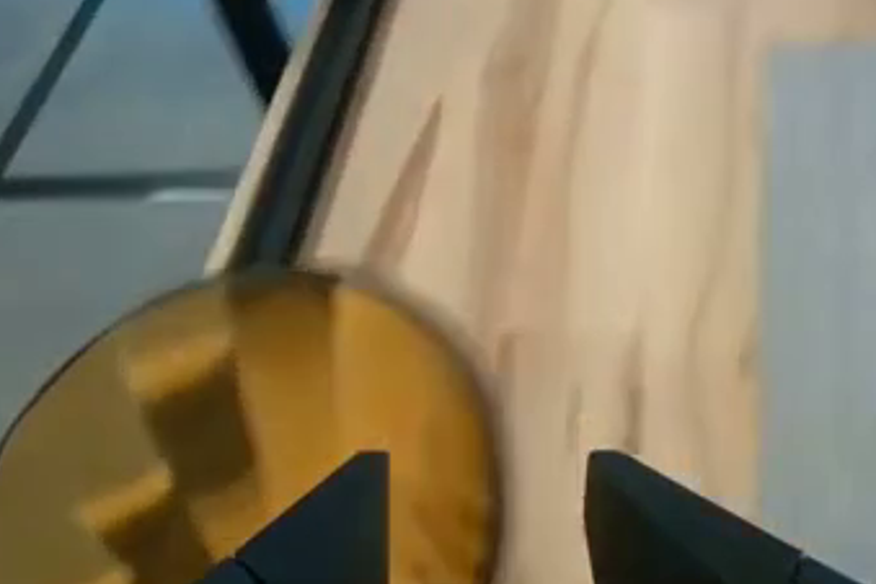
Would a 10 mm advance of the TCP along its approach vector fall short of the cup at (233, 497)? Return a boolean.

true

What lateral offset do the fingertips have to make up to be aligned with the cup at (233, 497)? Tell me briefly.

43 mm left or so.

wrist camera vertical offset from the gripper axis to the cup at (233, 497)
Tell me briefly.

Target offset 20 mm down.

